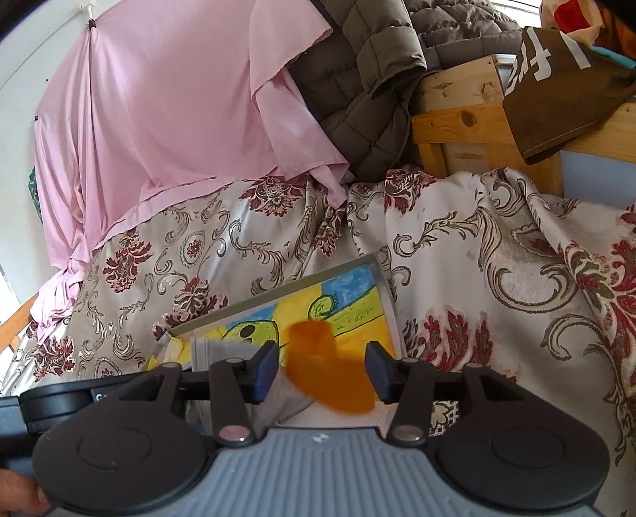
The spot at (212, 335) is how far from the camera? Looks like 0.410 m.
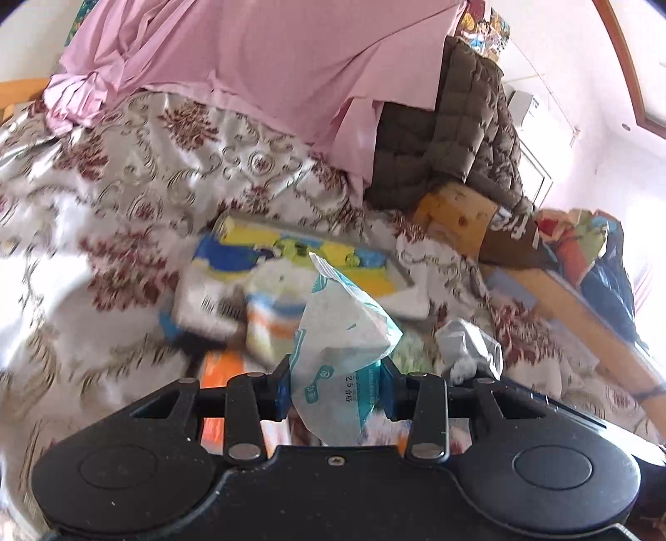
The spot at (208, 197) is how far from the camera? Looks like 0.528 m.
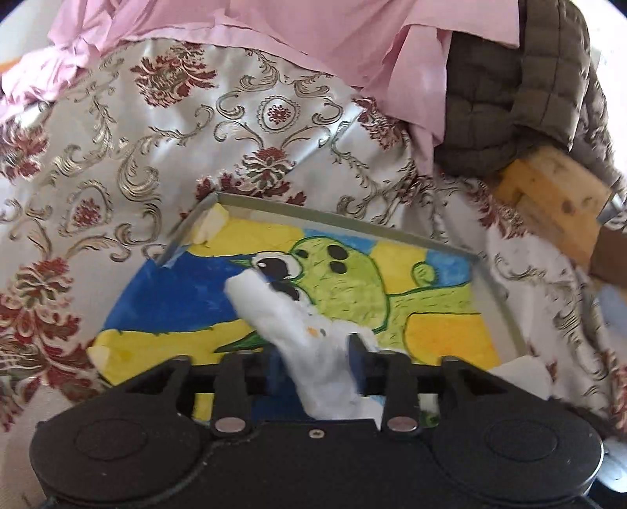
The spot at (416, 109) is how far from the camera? Looks like 0.493 m.
